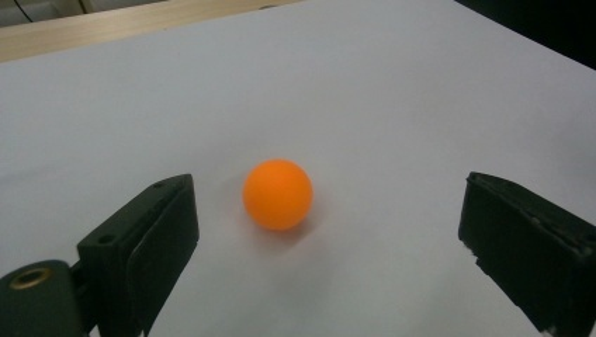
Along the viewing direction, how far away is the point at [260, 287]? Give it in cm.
I'd say 16.3 centimeters.
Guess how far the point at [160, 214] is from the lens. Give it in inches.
2.8 inches or so.
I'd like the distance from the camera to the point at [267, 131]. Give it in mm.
235 millimeters or so.
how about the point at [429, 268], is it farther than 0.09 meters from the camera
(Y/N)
Y.
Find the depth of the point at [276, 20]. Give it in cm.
The depth is 34.4 centimeters.
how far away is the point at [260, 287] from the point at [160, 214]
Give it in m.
approx 0.106 meters
